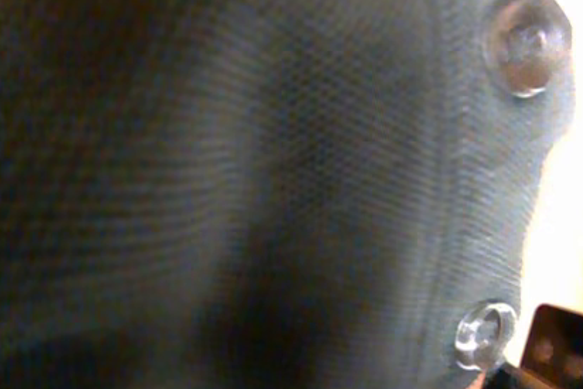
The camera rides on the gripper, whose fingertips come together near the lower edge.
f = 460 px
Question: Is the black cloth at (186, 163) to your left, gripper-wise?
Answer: yes

